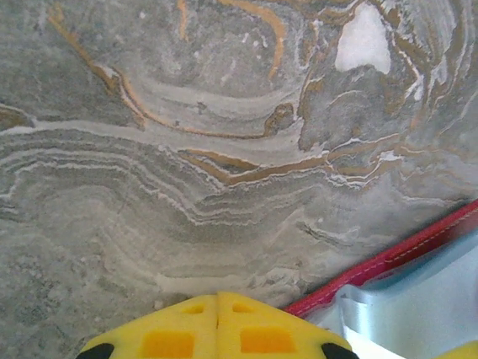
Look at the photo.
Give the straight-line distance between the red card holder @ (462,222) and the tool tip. 104 mm from the fingertips.
